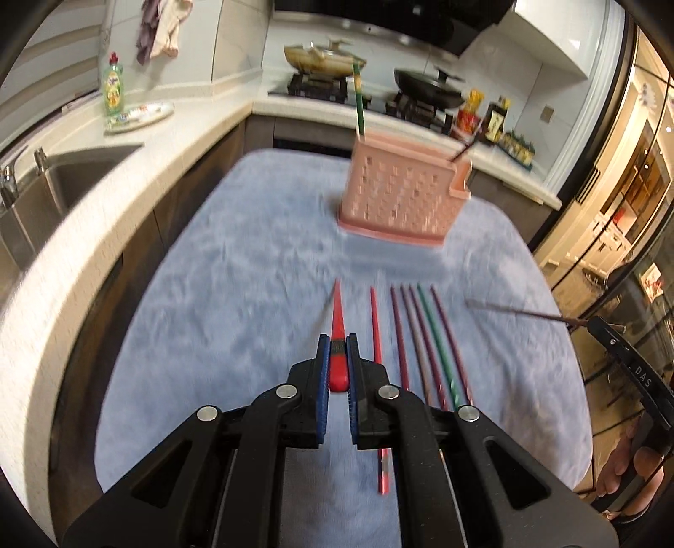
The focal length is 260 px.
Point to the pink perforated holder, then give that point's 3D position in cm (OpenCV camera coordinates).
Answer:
(400,202), at (8.8, -9.9, 34.8)

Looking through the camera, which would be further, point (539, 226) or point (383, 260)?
point (539, 226)

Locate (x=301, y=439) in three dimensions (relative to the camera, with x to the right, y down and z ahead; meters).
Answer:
(-0.010, 0.046, 0.060)

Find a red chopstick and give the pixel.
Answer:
(338, 327)

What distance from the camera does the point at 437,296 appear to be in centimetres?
33.6

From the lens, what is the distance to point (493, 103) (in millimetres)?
817

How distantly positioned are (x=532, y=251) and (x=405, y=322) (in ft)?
4.079

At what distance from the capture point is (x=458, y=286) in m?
0.358

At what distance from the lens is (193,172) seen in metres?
0.422

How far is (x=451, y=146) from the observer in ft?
2.357

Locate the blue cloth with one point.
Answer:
[236, 295]

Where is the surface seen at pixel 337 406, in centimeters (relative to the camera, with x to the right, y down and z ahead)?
(-0.1, 12.5, 22.1)

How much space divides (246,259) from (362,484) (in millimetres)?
283

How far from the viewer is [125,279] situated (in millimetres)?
271

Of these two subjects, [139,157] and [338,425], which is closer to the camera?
[338,425]

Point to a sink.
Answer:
(55, 186)

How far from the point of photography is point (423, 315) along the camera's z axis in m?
0.311

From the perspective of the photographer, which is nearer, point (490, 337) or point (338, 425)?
point (338, 425)

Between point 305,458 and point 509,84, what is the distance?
1.714 m

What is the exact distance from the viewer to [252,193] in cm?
40.8

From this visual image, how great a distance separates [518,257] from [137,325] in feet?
2.184
